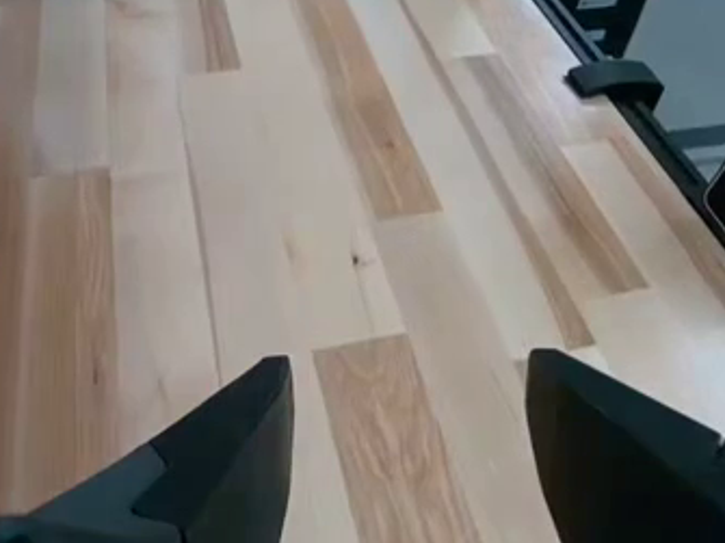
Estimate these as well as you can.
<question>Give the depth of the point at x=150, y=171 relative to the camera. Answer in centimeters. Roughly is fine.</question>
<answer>~41 cm</answer>
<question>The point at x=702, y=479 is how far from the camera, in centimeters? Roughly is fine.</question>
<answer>~7 cm</answer>
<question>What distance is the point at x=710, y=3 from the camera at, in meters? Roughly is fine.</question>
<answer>~2.33 m</answer>
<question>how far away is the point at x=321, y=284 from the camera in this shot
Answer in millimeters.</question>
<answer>~361 mm</answer>
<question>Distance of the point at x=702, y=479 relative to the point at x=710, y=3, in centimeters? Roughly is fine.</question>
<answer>~269 cm</answer>
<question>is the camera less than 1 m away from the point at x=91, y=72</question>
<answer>yes</answer>
